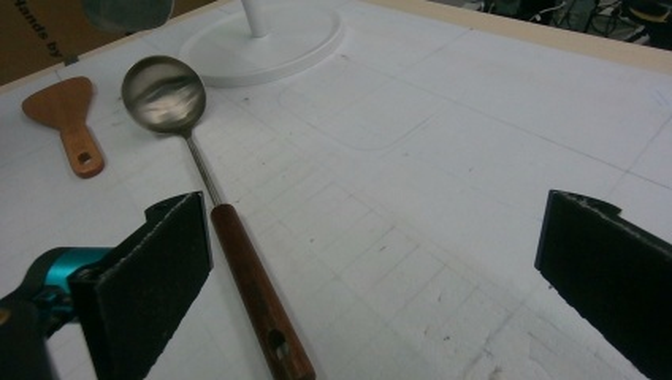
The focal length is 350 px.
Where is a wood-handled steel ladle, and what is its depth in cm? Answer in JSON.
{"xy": [162, 87], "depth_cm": 30.8}
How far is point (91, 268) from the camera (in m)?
0.054
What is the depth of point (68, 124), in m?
0.351
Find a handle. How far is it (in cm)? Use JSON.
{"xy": [287, 360], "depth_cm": 15.2}
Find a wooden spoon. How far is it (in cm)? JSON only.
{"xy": [57, 106], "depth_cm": 38.3}
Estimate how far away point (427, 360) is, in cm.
16.0
